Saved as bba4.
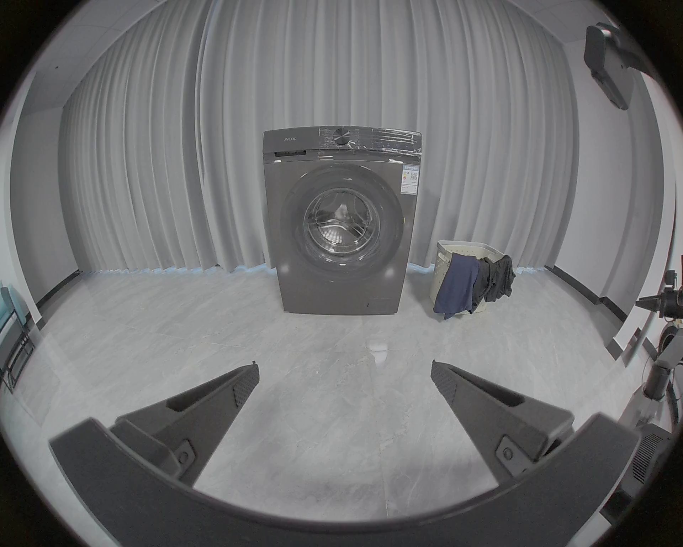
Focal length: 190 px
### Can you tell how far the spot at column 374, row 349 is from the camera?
76.1 cm

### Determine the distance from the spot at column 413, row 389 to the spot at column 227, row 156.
163.8 cm

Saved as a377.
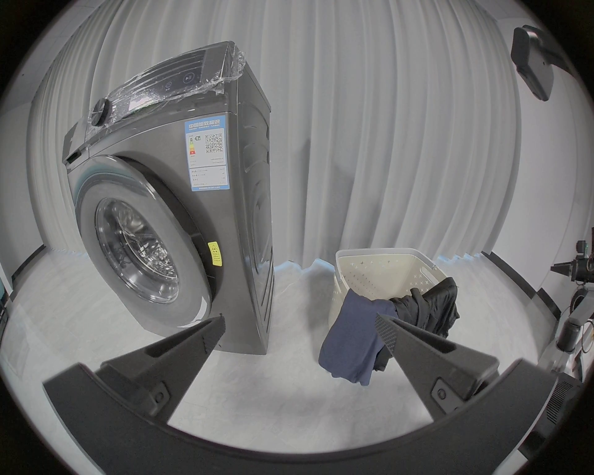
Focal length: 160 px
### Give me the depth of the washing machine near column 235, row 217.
25.7 cm

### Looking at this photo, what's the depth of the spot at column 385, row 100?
57.2 cm

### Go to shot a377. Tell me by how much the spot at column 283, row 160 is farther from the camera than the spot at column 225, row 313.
36.8 cm

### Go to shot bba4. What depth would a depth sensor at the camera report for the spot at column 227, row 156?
99.2 cm

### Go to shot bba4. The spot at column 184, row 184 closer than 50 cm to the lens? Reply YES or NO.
NO

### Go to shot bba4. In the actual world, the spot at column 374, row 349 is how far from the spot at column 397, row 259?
40.2 cm

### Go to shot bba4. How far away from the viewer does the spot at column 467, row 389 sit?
6.4 cm

